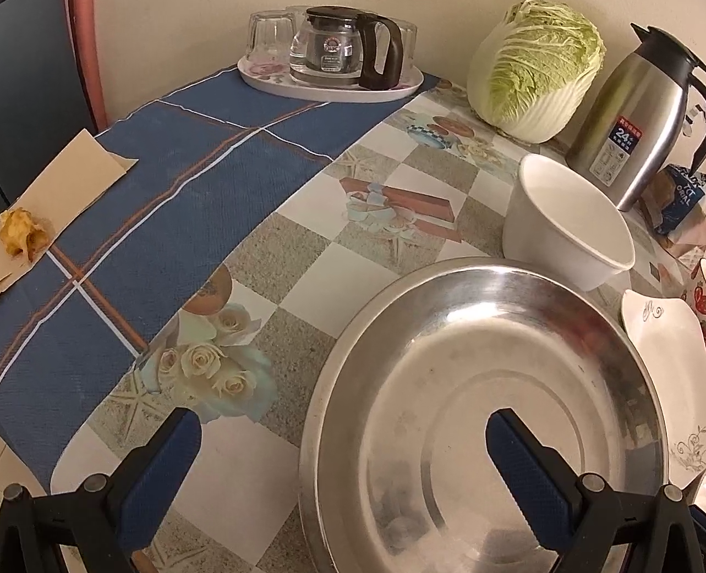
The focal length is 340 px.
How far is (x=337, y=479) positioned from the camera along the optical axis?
0.126 m

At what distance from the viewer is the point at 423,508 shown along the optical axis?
13.4 centimetres

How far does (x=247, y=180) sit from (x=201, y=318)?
0.127 meters

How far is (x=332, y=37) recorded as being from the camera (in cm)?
32.3

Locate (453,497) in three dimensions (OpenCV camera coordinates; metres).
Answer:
(0.051, 0.103, 0.138)

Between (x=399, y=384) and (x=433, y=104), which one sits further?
(x=433, y=104)

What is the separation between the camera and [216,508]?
12.0 cm

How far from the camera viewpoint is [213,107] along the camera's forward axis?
1.080 ft

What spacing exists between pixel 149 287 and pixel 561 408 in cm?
27.1

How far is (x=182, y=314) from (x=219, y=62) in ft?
2.523

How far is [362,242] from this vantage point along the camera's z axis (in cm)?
22.7

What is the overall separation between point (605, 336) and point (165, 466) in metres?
0.249

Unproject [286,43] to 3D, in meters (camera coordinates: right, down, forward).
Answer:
(-0.089, -0.347, 0.379)

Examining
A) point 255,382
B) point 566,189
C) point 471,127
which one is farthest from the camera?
point 471,127

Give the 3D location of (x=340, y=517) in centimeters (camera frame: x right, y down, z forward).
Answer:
(-0.5, 9.5, 11.6)

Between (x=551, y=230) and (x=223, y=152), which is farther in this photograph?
(x=223, y=152)

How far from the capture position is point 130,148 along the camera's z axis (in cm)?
27.0

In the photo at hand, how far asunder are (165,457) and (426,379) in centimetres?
13.7

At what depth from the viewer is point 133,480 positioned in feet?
0.192

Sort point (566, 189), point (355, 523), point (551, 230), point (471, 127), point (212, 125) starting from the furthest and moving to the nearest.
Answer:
point (471, 127), point (212, 125), point (566, 189), point (551, 230), point (355, 523)

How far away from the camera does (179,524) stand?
0.363 feet

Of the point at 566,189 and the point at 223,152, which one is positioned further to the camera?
the point at 223,152

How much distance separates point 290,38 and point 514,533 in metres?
0.564
